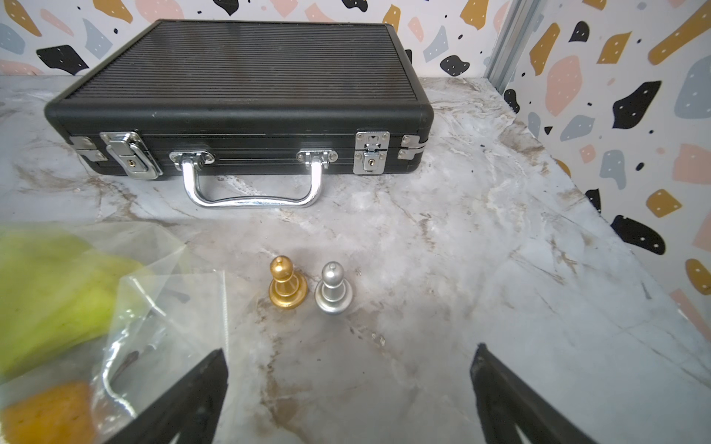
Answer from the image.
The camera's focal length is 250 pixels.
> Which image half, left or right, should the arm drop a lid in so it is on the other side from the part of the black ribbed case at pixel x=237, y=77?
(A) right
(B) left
A
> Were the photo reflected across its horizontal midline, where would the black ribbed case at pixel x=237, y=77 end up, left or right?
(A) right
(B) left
B
